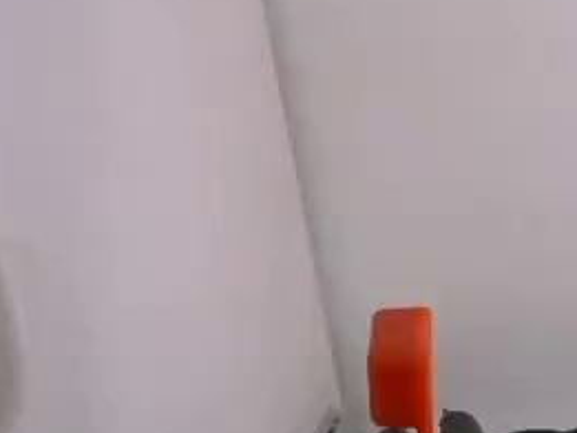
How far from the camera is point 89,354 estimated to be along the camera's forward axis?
60.1cm

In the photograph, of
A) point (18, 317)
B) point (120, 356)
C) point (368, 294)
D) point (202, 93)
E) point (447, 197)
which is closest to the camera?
point (18, 317)

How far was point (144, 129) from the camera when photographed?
0.697m

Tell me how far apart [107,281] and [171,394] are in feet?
0.393

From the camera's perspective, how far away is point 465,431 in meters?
0.088

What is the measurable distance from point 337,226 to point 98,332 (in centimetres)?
43.8

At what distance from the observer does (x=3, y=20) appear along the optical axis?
55.1 centimetres

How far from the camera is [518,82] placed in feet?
2.919

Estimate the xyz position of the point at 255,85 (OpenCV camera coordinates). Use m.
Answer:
(-0.033, -0.139, 0.915)

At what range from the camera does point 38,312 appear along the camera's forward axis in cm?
55.8

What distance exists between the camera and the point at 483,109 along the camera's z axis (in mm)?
911

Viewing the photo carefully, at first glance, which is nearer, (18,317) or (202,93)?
(18,317)

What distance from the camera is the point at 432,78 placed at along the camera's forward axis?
0.920m

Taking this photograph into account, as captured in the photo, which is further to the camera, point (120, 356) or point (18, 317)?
point (120, 356)

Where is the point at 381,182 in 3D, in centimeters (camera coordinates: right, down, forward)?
(10.6, -3.9, 97.4)

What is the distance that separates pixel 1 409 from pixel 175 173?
12.09 inches

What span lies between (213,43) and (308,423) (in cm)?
41.7

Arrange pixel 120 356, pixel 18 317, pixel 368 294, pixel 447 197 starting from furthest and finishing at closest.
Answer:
pixel 368 294
pixel 447 197
pixel 120 356
pixel 18 317

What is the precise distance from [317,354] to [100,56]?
1.579 ft

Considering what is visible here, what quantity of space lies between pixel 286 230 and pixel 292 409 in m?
0.188

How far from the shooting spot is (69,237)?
1.949 ft

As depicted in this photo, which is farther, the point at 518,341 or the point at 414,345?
the point at 518,341

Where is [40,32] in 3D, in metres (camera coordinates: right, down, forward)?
(-0.160, -0.121, 0.586)
